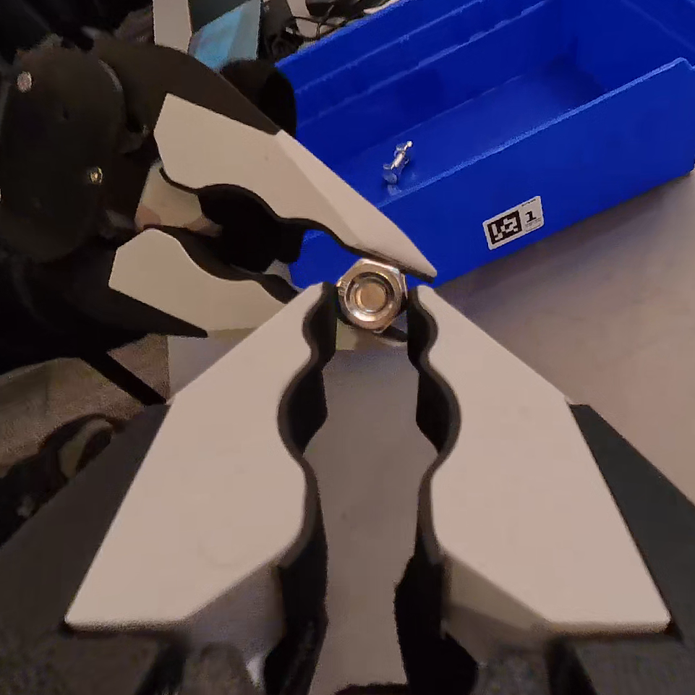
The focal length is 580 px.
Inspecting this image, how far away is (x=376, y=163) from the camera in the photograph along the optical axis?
518 millimetres

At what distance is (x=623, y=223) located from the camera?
1.282 ft

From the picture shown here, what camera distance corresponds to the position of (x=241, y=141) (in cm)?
18.3

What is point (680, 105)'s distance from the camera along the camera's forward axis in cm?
33.6

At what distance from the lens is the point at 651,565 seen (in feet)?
0.223

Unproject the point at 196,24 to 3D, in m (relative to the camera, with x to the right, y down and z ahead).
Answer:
(-0.222, -0.484, 0.880)

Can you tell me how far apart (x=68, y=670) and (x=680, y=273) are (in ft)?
1.269

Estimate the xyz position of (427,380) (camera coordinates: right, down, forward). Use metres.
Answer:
(0.015, 0.006, 0.103)

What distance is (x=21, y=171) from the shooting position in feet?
0.673

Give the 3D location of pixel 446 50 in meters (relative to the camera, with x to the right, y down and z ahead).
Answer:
(0.085, -0.250, 0.483)

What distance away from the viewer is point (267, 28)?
28.55 inches

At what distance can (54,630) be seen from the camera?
6.4 cm

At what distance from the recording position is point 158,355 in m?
1.571
